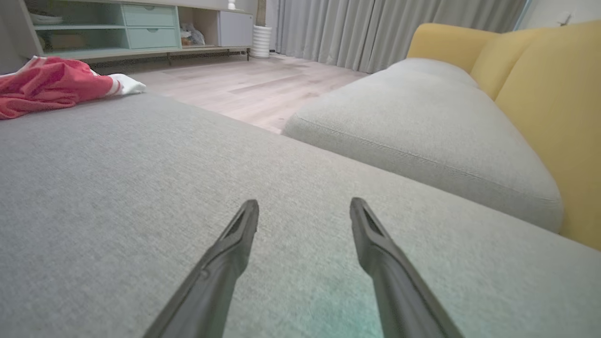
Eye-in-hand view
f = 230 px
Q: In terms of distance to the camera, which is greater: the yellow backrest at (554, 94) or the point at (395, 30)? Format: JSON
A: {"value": "point at (395, 30)"}
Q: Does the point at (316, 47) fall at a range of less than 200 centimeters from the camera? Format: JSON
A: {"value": false}
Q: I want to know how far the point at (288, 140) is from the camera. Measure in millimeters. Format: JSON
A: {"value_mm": 303}
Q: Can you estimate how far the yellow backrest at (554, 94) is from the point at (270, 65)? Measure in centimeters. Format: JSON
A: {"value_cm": 262.8}
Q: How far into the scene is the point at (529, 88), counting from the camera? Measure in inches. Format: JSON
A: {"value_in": 31.0}
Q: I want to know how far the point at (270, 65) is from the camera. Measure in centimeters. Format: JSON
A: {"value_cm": 270.5}
